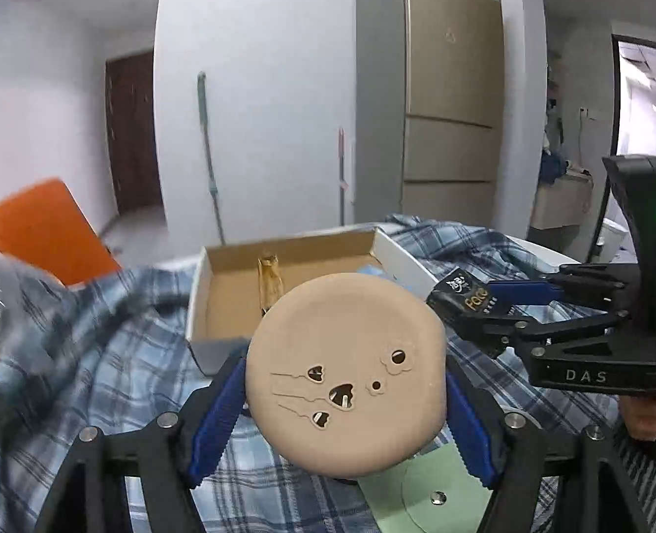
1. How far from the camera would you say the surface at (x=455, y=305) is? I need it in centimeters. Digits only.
18.2
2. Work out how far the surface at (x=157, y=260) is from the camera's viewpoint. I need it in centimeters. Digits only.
220.0
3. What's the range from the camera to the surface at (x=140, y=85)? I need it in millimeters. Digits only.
2741
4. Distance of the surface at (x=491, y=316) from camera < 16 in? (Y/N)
Y
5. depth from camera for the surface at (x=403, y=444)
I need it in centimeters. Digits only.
8.7
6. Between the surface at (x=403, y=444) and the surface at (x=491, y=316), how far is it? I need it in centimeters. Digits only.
10.7
